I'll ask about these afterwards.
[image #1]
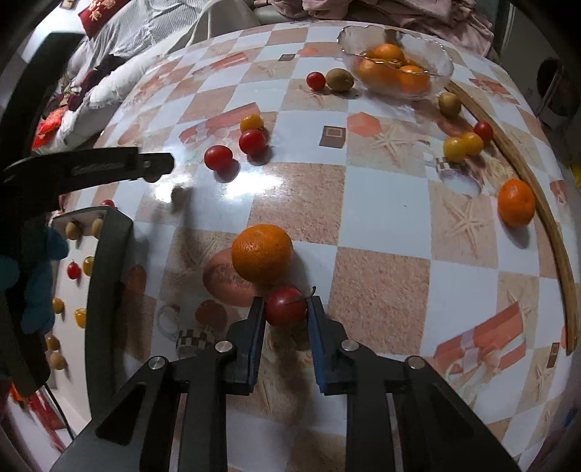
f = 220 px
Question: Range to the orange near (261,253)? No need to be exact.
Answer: about 119 millimeters

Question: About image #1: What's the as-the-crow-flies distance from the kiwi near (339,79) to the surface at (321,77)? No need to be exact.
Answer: about 20 millimeters

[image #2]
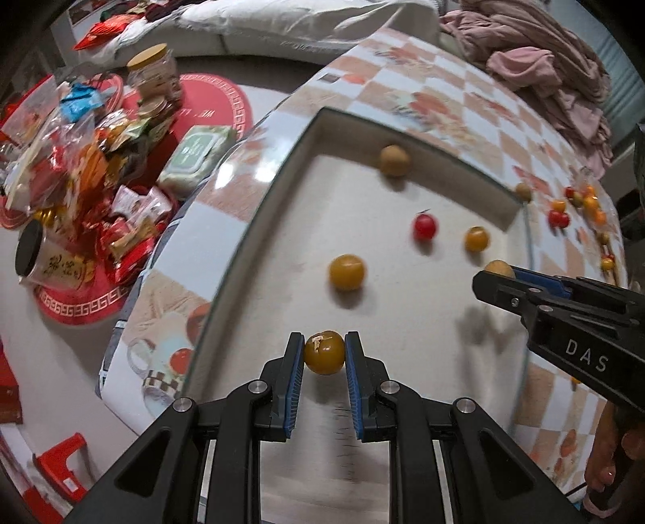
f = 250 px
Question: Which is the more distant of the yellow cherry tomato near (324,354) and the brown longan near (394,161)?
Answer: the brown longan

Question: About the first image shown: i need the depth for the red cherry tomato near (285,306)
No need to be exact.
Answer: about 114 millimeters

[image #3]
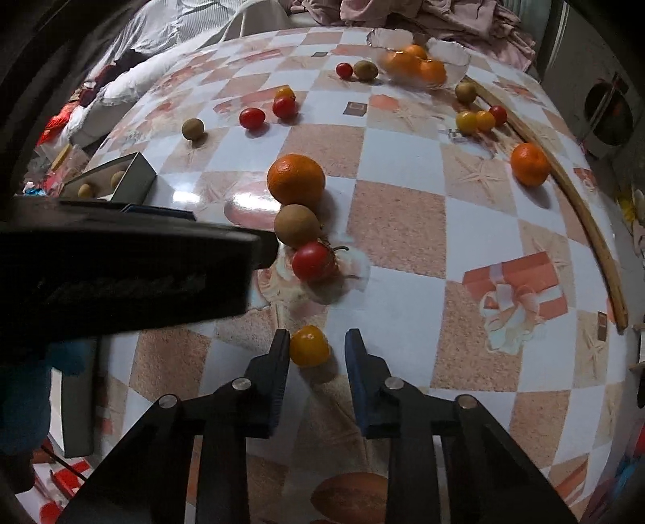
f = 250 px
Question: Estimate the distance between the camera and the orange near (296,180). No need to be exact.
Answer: about 135 millimeters

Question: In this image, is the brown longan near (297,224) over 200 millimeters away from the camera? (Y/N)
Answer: N

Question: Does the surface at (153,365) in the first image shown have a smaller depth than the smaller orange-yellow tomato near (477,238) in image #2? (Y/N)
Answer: Y

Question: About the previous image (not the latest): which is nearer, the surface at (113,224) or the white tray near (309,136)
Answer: the white tray near (309,136)

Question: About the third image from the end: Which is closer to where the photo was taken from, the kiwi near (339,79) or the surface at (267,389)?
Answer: the surface at (267,389)

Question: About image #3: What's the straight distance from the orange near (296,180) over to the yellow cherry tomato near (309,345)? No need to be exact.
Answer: about 91 millimeters

